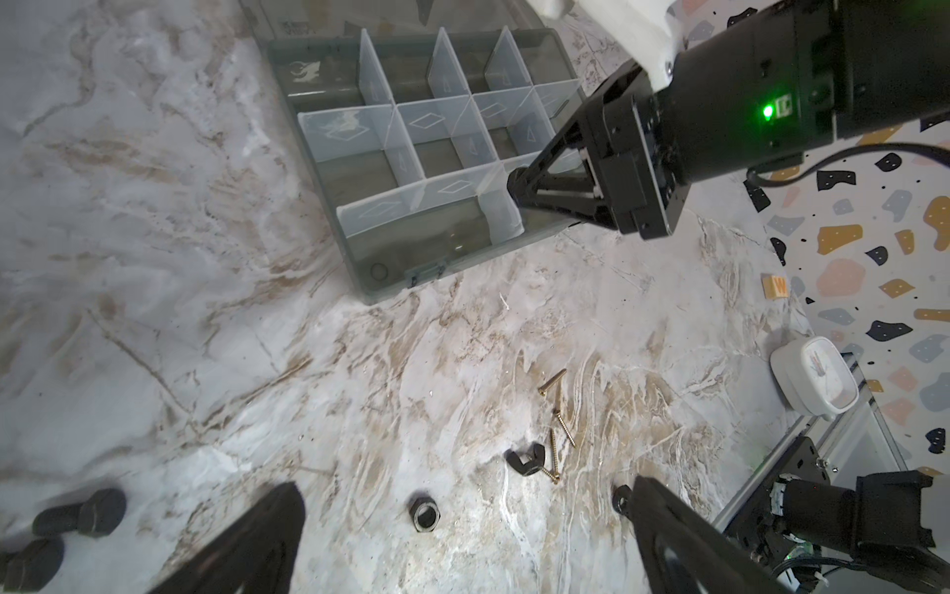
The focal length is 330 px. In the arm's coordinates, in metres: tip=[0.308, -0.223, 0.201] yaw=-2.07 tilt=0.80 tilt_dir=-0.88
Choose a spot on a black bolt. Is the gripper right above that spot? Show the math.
Black bolt: pixel (94, 518)
Where the gripper would land: (380, 442)
Error right in the image ≈ -0.159 m
Error up in the image ≈ -0.030 m
Image right, in the arm's axes = (cos(yaw), sin(yaw)) = (cos(-2.07), sin(-2.07)) = (-0.479, -0.878)
Image up, in the arm's axes = (-sin(yaw), cos(yaw)) = (0.878, -0.479)
Move = error right × image right + error up × image up = -0.159 × (-0.479, -0.878) + (-0.030) × (0.878, -0.479) = (0.050, 0.154) m
Target = tip + move = (0.308, -0.223) + (0.050, 0.154) = (0.358, -0.069) m
Distance to move = √(0.050² + 0.154²) = 0.162 m
Lined up (within 0.02 m)? 0.162 ≥ 0.02, so no
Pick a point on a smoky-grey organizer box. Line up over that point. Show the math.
Smoky-grey organizer box: pixel (420, 118)
Where the gripper would land: (380, 442)
Error right in the image ≈ 0.014 m
Error up in the image ≈ 0.254 m
Image right, in the arm's axes = (cos(yaw), sin(yaw)) = (cos(-2.07), sin(-2.07)) = (-0.479, -0.878)
Image up, in the arm's axes = (-sin(yaw), cos(yaw)) = (0.878, -0.479)
Move = error right × image right + error up × image up = 0.014 × (-0.479, -0.878) + 0.254 × (0.878, -0.479) = (0.216, -0.134) m
Target = tip + move = (0.308, -0.223) + (0.216, -0.134) = (0.524, -0.357) m
Distance to move = √(0.216² + (-0.134)²) = 0.254 m
Lined up before the move (within 0.02 m)? 0.254 ≥ 0.02, so no
